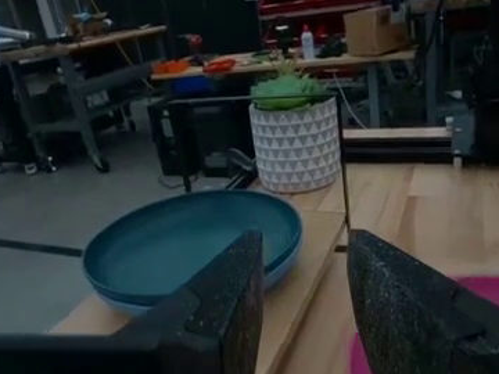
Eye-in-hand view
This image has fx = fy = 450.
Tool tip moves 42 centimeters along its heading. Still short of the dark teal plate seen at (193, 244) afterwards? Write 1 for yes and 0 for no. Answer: 0
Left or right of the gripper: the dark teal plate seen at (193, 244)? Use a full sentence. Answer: Relative to my fingers, the dark teal plate seen at (193, 244) is on my left.
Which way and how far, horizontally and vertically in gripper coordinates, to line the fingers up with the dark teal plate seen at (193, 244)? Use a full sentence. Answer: It's 9.1 centimeters to the left and 16.3 centimeters down in the gripper's frame.
